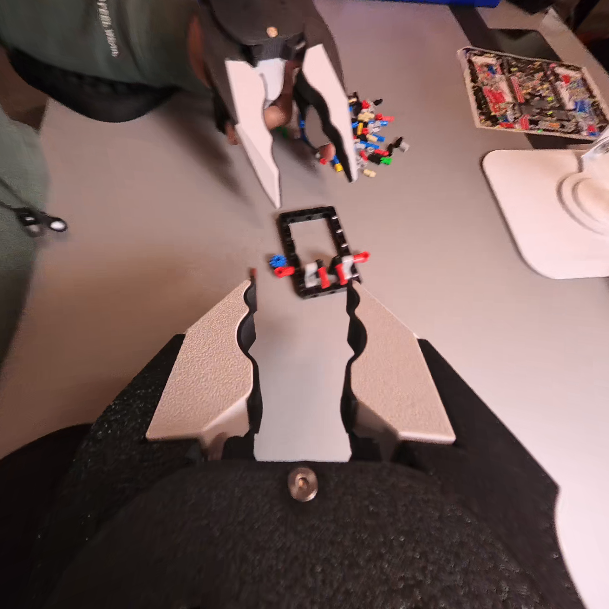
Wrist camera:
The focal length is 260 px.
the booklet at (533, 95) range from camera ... 0.35 metres.
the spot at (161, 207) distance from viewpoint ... 0.24 metres.
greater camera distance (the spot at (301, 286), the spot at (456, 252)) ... The spot at (456, 252).
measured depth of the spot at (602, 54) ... 1.25 metres.
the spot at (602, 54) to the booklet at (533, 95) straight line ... 1.72 metres.
